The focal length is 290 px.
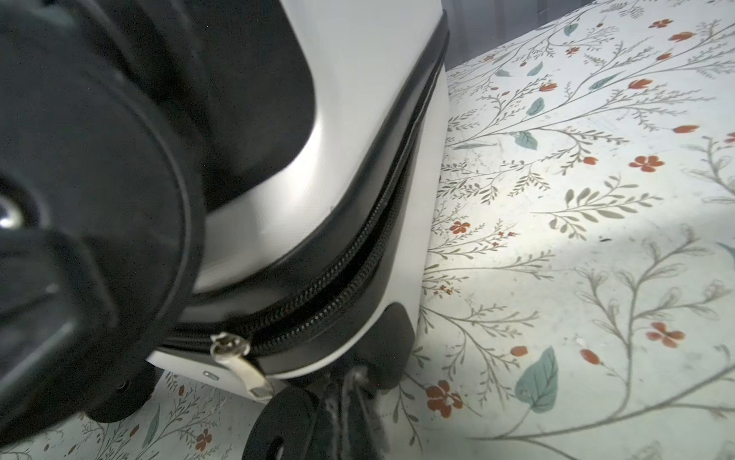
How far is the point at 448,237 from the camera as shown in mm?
248

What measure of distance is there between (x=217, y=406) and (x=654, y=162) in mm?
363

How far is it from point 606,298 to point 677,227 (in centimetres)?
6.1

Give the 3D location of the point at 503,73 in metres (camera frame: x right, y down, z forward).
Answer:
(0.174, -0.190, 0.397)

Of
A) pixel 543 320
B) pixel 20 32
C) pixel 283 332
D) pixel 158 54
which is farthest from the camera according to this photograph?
pixel 543 320

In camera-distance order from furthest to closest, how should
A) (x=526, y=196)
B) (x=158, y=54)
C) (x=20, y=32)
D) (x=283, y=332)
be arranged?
(x=526, y=196) > (x=283, y=332) > (x=158, y=54) > (x=20, y=32)

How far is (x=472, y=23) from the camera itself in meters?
0.478

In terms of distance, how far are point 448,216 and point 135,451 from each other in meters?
0.323

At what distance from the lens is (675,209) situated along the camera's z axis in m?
0.193

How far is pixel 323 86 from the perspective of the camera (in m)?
0.089

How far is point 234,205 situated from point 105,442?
1.055 ft

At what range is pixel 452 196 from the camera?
0.280 meters

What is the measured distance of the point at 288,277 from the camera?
0.273 feet

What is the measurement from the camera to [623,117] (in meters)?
0.261

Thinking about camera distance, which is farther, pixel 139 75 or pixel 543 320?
pixel 543 320

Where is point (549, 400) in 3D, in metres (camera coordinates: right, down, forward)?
(0.089, 0.079, 0.152)

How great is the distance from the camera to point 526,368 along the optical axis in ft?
0.539

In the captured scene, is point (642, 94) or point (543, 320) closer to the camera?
point (543, 320)

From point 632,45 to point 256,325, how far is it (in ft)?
1.417

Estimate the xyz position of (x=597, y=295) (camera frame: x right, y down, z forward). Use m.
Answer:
(0.129, 0.035, 0.176)

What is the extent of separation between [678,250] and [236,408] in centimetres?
29.9

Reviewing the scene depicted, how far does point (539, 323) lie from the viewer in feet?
0.582
